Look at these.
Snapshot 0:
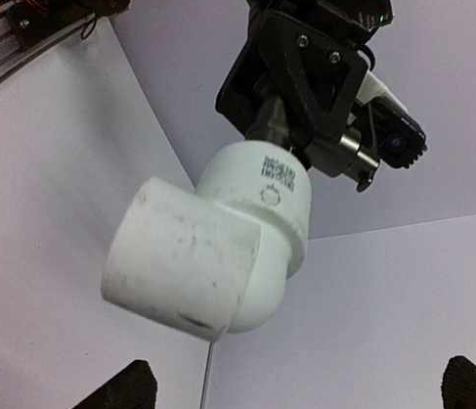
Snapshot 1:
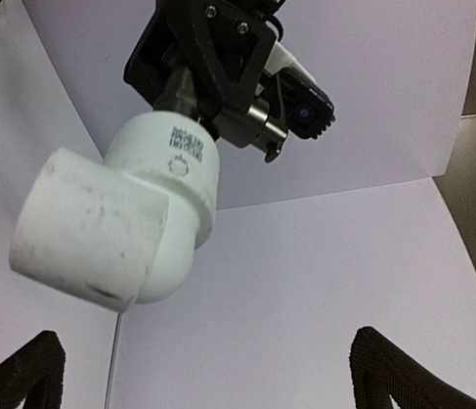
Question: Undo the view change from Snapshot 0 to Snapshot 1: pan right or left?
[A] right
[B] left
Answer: B

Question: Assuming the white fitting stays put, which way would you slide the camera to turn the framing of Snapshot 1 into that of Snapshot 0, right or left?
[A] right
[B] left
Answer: B

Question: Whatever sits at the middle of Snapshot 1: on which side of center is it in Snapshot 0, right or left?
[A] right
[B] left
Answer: A

